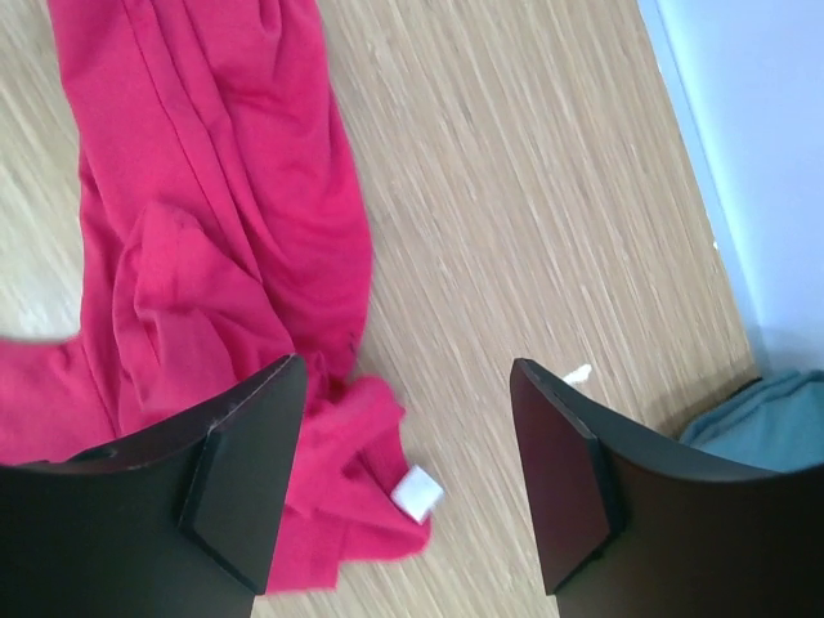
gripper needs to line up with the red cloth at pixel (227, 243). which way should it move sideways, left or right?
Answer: left
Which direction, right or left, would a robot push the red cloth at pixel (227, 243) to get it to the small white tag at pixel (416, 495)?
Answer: right
